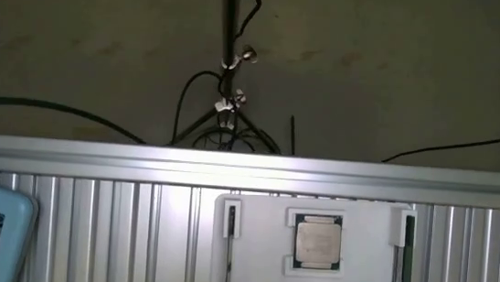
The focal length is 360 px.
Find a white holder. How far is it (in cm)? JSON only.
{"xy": [255, 263], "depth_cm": 35.5}
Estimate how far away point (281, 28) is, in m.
1.235
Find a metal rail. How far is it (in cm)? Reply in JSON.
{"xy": [208, 157], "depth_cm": 36.3}
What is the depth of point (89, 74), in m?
1.217
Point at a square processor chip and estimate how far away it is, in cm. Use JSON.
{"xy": [317, 243], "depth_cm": 34.3}
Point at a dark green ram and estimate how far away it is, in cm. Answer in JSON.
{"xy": [399, 277], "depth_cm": 34.4}
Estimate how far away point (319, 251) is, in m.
0.343
